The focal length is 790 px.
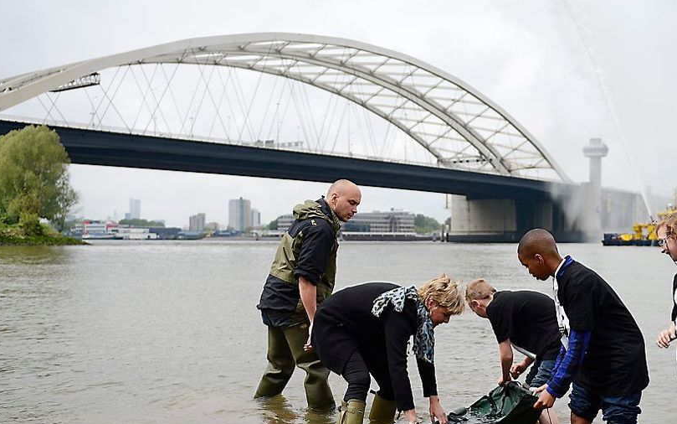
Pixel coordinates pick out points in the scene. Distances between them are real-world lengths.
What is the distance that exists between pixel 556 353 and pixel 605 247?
75447 mm

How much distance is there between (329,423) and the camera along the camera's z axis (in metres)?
7.02

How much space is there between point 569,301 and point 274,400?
378 cm

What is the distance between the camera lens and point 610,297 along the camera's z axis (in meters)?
5.12

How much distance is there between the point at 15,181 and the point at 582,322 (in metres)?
52.9

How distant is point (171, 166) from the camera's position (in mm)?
70573

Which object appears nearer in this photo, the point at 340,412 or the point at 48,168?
the point at 340,412

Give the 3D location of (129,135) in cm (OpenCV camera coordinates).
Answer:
(-1600, -586, 6088)

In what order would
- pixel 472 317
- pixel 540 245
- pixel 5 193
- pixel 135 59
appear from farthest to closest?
pixel 135 59 → pixel 5 193 → pixel 472 317 → pixel 540 245

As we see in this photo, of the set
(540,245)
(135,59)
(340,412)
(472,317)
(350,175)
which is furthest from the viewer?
(350,175)

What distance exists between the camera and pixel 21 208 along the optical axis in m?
52.7

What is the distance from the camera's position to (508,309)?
6461mm

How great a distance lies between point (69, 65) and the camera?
63582 mm

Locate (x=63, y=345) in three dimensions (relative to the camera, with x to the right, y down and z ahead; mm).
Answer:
(-3865, 1874, 11192)

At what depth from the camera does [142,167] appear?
6993cm

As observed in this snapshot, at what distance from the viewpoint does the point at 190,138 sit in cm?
6414

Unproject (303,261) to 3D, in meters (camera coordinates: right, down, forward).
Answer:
(-0.30, 0.42, 6.84)

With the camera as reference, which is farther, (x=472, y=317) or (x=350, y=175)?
(x=350, y=175)

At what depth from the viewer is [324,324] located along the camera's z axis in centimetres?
624

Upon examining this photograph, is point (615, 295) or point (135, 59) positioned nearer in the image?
point (615, 295)

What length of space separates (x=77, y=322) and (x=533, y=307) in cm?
983

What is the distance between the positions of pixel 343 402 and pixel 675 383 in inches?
182

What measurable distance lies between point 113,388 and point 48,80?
56.0 meters
